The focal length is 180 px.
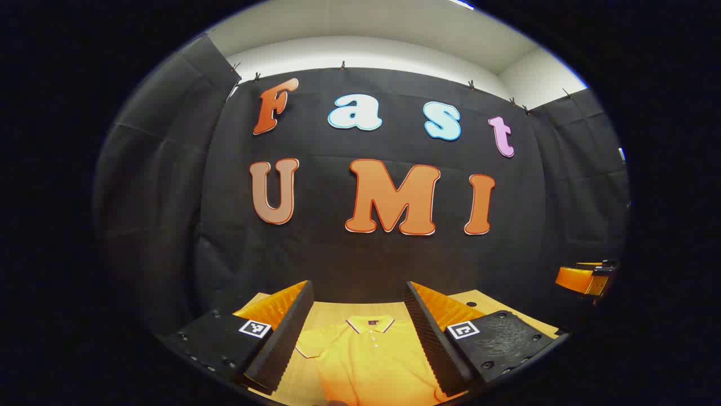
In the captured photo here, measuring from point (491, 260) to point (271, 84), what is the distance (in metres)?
1.708

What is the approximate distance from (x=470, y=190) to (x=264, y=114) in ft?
3.703

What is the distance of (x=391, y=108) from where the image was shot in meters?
0.728

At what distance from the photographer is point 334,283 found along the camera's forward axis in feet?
2.431

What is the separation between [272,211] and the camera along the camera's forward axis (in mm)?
730

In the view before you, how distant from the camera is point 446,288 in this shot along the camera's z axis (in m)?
0.751

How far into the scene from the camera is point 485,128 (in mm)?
709

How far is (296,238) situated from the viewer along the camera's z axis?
733mm

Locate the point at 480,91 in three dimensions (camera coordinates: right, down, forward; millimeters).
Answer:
(738, -807, 690)

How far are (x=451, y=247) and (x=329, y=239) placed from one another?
0.553m

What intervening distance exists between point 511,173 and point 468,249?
53.3 centimetres

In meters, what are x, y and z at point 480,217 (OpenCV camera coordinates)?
(0.572, 0.060, 0.727)

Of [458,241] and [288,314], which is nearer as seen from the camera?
[288,314]

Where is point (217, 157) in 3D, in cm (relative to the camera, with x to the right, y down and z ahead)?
(-73.6, -29.1, 67.8)

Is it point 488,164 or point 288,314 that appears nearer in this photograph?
point 288,314

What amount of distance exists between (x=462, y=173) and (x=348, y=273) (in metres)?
0.725

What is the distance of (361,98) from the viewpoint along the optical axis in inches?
28.92

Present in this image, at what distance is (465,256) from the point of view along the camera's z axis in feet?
2.437

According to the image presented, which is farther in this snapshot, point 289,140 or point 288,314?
point 289,140

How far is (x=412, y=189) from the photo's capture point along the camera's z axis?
2.345 feet

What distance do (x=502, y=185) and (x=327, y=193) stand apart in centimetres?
87.9
